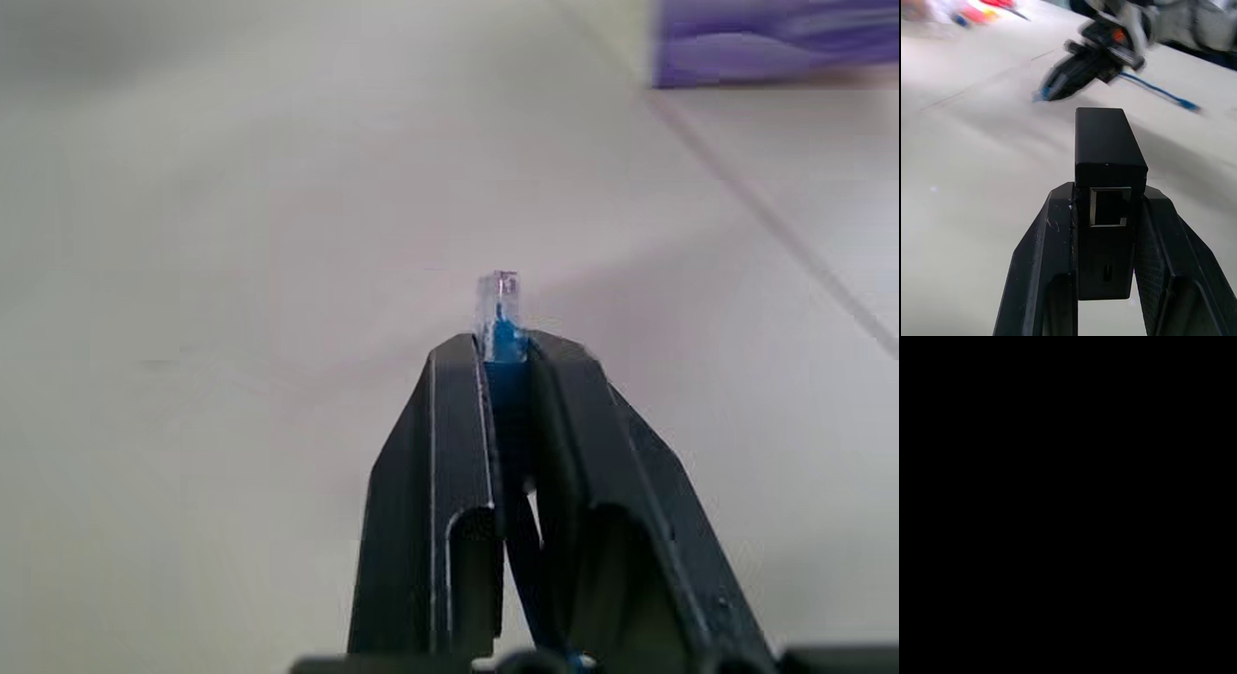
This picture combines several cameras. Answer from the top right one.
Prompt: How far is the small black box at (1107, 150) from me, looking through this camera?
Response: 0.082 m

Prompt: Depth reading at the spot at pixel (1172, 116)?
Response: 0.396 m

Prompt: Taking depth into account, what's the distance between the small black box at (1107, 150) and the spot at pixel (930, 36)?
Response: 0.442 m

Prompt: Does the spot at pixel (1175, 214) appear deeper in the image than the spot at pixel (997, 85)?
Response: no

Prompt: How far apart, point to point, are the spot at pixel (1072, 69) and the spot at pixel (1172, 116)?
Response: 0.191 m

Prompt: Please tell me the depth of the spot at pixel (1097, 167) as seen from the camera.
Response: 0.075 m

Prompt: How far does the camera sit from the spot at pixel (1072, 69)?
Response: 0.276 m

